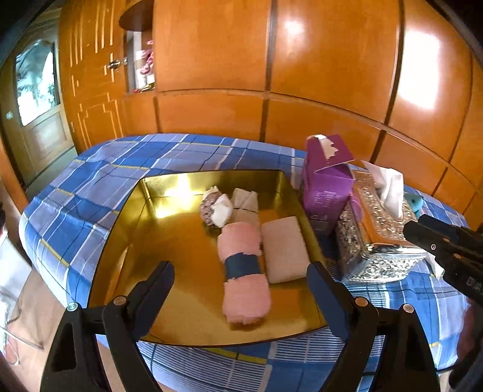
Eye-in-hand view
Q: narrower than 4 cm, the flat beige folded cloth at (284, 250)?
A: No.
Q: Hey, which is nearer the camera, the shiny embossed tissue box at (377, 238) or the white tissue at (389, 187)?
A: The shiny embossed tissue box.
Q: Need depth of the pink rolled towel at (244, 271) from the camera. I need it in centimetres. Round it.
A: Around 20 cm.
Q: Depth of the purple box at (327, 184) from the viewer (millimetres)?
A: Around 220 mm.
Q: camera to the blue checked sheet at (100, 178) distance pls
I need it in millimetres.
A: Around 398 mm.
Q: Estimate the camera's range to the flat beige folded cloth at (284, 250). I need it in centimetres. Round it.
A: Around 24 cm.
